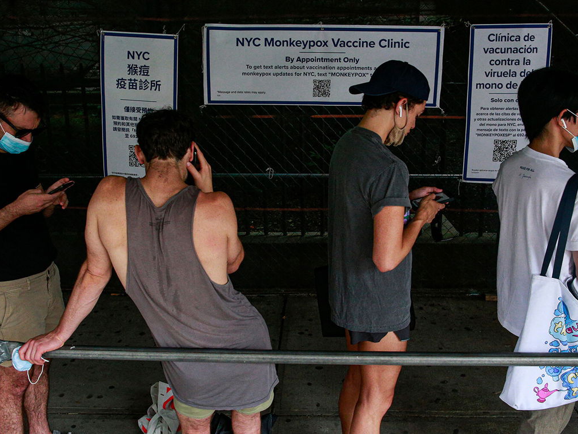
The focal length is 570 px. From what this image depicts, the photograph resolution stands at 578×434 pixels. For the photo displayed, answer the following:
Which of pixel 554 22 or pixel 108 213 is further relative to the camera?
pixel 554 22

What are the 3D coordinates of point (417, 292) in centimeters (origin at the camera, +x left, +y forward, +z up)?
(-115, 509, -68)

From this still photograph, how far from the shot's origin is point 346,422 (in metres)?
2.81

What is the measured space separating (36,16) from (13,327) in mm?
3023

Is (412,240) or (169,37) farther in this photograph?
(169,37)

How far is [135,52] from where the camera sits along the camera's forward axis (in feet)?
14.4

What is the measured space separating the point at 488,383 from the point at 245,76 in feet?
9.28

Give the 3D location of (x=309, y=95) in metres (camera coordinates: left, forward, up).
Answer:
(-0.16, 4.45, 0.95)

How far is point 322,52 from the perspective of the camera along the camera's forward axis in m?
4.36

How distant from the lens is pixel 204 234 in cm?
203

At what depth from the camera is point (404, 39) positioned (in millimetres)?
4306

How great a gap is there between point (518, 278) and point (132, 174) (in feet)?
10.4

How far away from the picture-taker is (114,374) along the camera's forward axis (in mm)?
3816

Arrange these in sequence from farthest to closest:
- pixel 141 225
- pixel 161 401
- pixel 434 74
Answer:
pixel 434 74 > pixel 161 401 > pixel 141 225

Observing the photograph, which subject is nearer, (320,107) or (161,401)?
(161,401)

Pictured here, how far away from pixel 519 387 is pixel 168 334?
1.38 meters

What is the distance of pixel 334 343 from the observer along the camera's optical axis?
168 inches

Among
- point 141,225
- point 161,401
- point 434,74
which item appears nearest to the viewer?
point 141,225

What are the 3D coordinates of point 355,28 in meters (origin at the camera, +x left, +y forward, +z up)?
(-0.51, 4.31, 1.43)

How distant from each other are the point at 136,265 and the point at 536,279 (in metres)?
1.51

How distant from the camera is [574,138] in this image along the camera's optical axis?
233cm

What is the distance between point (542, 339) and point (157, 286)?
147 centimetres

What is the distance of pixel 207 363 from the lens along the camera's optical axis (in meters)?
2.15
